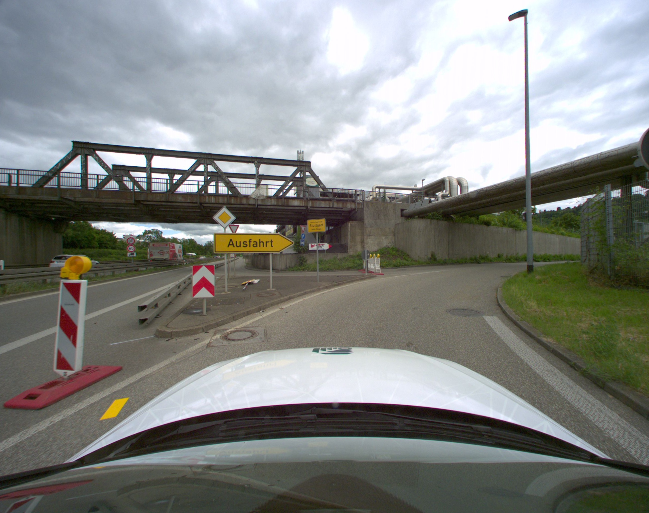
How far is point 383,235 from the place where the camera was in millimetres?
26144

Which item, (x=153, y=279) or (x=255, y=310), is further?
(x=153, y=279)

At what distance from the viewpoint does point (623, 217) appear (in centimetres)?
1348

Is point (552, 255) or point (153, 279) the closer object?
point (153, 279)

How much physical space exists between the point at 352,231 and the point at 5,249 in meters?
29.8

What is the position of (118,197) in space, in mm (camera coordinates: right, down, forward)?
(-17584, -4786, 20258)

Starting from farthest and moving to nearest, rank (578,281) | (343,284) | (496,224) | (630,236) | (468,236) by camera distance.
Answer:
(496,224)
(468,236)
(630,236)
(343,284)
(578,281)

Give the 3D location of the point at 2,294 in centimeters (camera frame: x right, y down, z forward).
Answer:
(-1146, 135, 853)

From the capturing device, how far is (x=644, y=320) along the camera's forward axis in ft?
13.6

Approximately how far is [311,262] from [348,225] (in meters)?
5.97

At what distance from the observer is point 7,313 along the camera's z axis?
22.1ft

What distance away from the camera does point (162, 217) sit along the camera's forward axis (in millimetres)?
25582

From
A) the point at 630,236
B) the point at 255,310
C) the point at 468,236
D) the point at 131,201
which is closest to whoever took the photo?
the point at 255,310

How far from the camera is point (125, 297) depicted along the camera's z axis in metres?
9.16

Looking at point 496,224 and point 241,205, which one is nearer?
point 241,205

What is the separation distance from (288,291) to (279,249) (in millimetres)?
1694

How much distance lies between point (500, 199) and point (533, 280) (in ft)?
40.9

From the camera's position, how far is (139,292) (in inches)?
408

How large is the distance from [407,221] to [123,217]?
31.0 m

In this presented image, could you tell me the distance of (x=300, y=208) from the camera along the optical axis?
83.7 ft

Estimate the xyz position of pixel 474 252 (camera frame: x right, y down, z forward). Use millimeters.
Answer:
(14898, -217, 24914)

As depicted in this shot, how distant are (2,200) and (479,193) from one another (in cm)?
3756

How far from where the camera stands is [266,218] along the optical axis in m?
27.5
